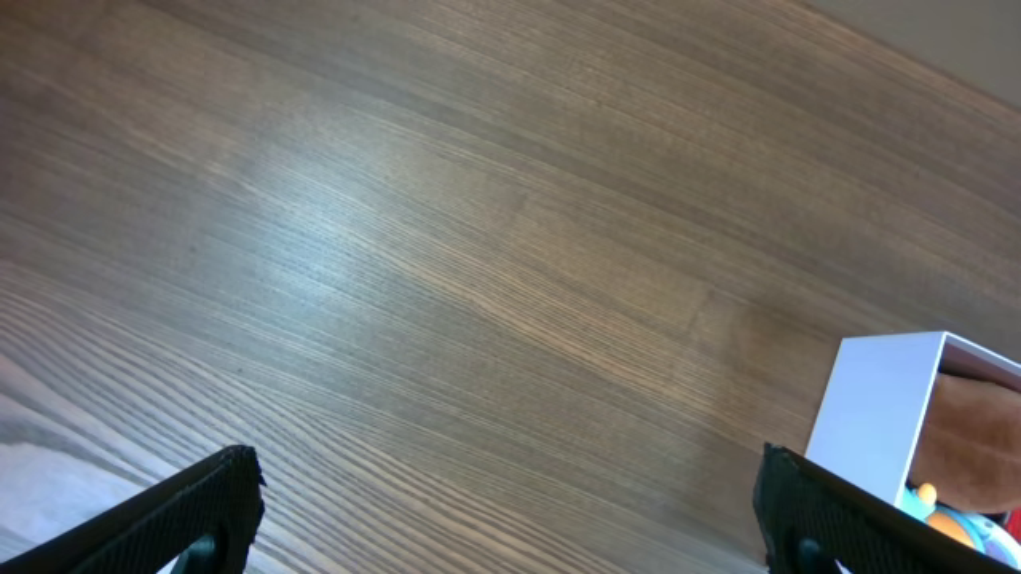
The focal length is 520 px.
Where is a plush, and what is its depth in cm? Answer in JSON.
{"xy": [965, 461], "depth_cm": 33.7}
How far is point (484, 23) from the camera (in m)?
0.436
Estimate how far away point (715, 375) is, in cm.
40.5
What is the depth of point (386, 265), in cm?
39.5
